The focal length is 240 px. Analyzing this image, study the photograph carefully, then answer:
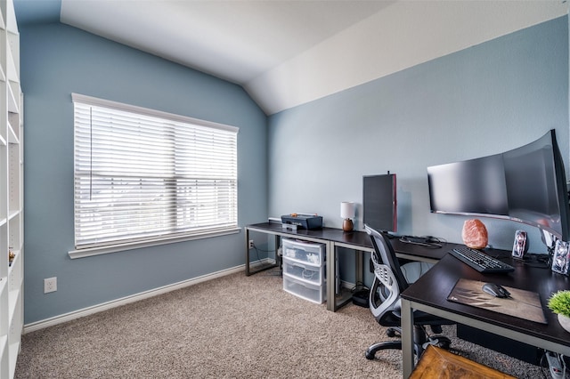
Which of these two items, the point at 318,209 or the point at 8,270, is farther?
the point at 318,209

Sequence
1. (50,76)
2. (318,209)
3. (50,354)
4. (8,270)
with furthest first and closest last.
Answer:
1. (318,209)
2. (50,76)
3. (50,354)
4. (8,270)

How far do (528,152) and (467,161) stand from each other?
52cm

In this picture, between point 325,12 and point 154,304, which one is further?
point 154,304

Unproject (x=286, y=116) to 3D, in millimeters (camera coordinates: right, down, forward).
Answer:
(20, -1082, 3545)

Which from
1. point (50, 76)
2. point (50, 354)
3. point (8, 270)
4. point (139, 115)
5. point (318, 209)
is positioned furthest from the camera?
point (318, 209)

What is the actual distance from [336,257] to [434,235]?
92 centimetres

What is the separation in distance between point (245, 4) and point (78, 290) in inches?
115

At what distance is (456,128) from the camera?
210 cm

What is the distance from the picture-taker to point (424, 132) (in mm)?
2279

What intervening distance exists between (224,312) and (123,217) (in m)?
1.43

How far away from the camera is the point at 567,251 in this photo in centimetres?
126

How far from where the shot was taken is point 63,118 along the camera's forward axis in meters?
2.15

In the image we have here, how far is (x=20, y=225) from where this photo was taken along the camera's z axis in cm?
166

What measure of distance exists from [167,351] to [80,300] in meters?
1.14

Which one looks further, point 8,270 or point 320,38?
point 320,38

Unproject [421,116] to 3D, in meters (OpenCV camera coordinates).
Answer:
(1.30, -0.69, 2.29)

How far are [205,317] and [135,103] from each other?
2276 mm

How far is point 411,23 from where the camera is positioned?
204 centimetres

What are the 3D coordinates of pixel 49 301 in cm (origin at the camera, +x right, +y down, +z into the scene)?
(-204, 97, 208)

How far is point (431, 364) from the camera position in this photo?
0.83 meters

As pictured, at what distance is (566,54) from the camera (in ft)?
5.35

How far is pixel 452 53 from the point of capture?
2104mm
